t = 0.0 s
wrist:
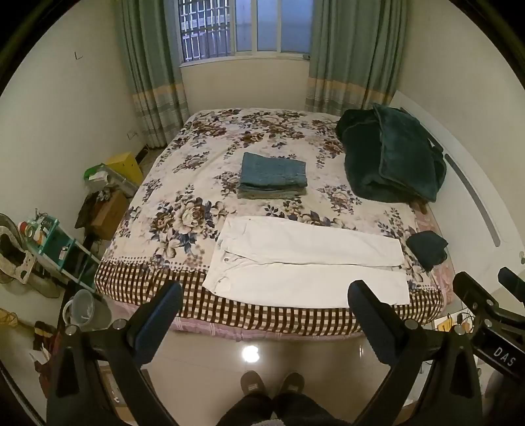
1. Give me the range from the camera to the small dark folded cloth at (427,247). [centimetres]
About 74.8 cm.
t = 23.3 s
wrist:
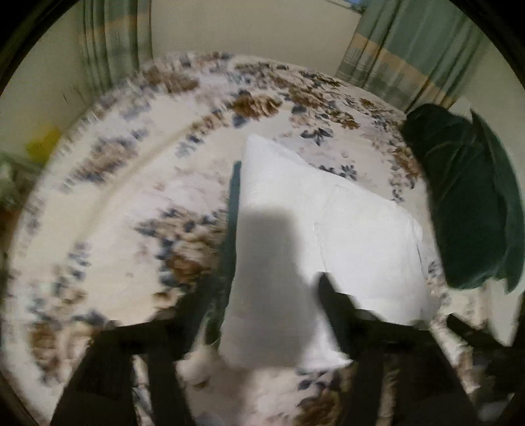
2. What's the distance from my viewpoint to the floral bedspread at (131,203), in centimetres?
About 31.4 cm.
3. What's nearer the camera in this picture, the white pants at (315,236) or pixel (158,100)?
The white pants at (315,236).
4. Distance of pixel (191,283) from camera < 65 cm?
Yes.
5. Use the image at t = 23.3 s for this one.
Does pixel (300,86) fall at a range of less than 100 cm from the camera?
Yes.
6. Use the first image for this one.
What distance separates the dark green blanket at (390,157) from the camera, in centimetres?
About 81.8 cm.
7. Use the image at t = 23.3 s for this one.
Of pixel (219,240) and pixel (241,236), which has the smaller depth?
Pixel (241,236).
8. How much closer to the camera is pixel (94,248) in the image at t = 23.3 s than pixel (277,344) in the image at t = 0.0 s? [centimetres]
67.2 cm.
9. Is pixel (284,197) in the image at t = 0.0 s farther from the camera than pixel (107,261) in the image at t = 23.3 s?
Yes.
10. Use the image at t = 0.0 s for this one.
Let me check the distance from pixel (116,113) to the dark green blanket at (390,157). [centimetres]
About 233.8 cm.
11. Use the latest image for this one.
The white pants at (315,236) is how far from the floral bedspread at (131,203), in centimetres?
About 32.4 cm.
